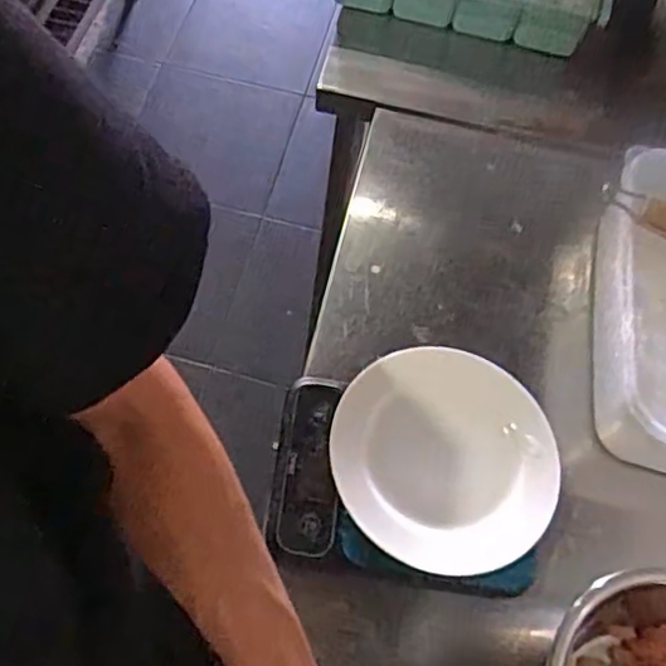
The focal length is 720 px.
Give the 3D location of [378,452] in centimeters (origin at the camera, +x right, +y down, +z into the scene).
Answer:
(3.4, 9.0, 56.4)

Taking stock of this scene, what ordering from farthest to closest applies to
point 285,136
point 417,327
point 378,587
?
point 285,136, point 417,327, point 378,587

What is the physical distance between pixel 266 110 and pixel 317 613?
5.242 feet

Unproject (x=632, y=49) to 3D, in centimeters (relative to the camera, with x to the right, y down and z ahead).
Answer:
(32.5, -31.0, 79.0)

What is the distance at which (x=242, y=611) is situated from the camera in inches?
15.55

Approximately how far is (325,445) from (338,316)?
144mm

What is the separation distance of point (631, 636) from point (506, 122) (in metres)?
0.499

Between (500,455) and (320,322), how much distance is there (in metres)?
0.202

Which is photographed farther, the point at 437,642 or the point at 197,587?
the point at 437,642

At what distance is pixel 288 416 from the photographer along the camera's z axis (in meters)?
0.589

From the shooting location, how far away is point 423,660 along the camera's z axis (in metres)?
0.554

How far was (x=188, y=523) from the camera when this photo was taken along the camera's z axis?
1.239 ft

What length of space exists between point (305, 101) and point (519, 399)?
4.627 ft

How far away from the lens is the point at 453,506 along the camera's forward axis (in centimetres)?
54.9

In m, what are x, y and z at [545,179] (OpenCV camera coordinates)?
(0.226, -0.165, 0.778)

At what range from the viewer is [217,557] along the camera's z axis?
386 millimetres

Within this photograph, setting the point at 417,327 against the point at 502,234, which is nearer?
the point at 417,327

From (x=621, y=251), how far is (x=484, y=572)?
11.31 inches

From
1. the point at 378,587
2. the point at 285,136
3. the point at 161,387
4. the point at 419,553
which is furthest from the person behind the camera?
the point at 285,136

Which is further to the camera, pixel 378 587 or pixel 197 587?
pixel 378 587

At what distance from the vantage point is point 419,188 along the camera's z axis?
77.4 centimetres

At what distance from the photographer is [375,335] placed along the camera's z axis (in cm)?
65.0

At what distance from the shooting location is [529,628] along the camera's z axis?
62.8cm
